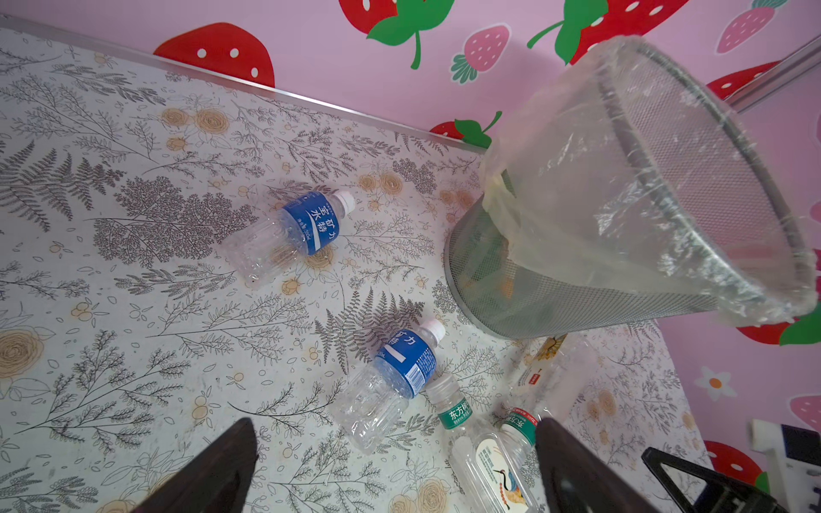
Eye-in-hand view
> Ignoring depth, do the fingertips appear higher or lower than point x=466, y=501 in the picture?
In the picture, the fingertips appear higher than point x=466, y=501.
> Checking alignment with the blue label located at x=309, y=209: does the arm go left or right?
The answer is left.
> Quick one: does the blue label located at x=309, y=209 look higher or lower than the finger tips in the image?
In the image, the blue label located at x=309, y=209 appears higher than the finger tips.
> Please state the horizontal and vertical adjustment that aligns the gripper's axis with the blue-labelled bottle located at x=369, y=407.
The gripper should go 0.033 m left and 0.205 m down.
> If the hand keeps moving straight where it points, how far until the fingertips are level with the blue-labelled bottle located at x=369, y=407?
0.179 m or so.
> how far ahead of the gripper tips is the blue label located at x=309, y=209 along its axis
Approximately 0.264 m.
